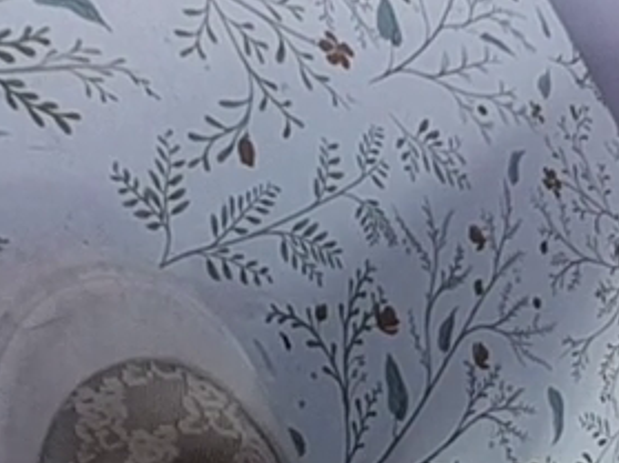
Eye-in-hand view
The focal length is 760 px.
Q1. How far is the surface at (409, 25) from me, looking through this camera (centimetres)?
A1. about 36.1 cm

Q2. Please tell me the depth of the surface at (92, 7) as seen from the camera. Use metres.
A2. about 0.234 m

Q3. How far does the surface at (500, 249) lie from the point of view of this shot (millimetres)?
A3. about 345 mm

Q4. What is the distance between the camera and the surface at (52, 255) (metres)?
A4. about 0.155 m

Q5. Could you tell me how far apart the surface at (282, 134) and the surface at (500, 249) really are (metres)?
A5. about 0.129 m

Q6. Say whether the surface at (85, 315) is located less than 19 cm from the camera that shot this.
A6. yes

